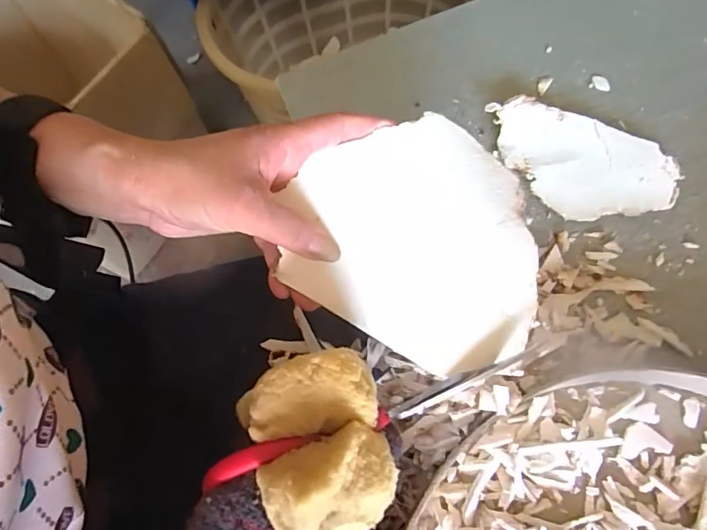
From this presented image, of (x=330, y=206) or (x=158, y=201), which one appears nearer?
(x=158, y=201)

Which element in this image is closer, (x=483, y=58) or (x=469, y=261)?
(x=469, y=261)

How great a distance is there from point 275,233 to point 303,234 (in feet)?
0.05

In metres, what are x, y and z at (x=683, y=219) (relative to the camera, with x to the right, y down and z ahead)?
(0.250, -0.035, 0.360)

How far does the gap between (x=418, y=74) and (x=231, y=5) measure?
74.2cm

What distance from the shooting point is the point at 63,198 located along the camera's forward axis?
257mm

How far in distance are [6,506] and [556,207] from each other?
1.208 feet

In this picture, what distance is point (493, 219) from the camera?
284 millimetres

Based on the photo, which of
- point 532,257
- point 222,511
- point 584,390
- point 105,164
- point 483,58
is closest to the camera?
point 222,511

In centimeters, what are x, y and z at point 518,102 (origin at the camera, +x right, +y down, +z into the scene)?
(14.0, -13.7, 40.4)

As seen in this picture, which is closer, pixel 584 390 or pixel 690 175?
pixel 584 390

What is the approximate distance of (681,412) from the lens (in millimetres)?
300

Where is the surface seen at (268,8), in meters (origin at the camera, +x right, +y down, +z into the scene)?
(-0.195, -0.584, 1.090)

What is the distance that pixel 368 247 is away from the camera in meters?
0.28

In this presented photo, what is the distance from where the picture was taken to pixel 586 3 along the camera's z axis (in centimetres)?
44.9

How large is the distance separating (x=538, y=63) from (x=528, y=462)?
34.1 cm

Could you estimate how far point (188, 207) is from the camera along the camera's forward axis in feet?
0.79

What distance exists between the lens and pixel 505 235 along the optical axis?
281 mm

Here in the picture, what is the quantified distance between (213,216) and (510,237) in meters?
0.17

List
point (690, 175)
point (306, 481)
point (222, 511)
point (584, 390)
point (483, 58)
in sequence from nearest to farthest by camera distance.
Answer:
point (306, 481) → point (222, 511) → point (584, 390) → point (690, 175) → point (483, 58)

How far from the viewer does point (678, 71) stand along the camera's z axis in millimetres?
407

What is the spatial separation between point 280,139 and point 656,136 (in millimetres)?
318

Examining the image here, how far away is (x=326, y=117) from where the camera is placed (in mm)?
272
